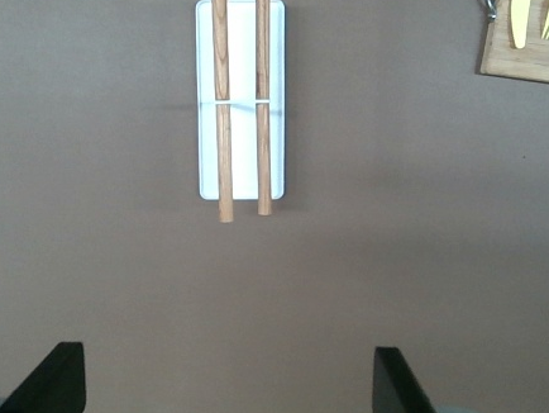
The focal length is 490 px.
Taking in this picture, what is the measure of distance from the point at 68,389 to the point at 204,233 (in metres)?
0.494

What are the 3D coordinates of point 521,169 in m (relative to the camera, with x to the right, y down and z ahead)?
(0.317, -0.048, 0.633)

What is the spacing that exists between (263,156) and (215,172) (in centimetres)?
11.4

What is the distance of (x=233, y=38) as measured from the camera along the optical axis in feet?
1.903

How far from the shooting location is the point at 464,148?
62.5cm

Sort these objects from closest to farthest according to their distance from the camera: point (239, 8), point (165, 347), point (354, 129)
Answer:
point (239, 8), point (354, 129), point (165, 347)

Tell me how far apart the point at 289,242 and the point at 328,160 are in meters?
0.118

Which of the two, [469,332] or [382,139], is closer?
[382,139]

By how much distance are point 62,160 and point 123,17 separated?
19.2cm

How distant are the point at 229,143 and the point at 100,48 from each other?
23.3 cm

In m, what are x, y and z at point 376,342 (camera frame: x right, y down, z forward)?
(0.137, 0.183, 0.672)

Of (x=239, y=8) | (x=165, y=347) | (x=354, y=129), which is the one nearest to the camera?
(x=239, y=8)

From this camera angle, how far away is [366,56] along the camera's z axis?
23.55 inches

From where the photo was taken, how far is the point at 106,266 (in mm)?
637

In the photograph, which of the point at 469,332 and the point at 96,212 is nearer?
the point at 96,212

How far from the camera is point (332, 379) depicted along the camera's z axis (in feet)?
2.230

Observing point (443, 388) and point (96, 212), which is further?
point (443, 388)

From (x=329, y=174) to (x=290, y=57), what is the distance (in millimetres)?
153

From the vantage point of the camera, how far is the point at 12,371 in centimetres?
66.1

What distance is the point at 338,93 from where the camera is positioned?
60.6 cm

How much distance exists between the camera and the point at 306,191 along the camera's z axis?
628mm

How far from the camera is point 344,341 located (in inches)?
26.36

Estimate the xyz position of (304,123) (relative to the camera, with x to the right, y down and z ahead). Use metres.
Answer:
(0.037, -0.104, 0.611)
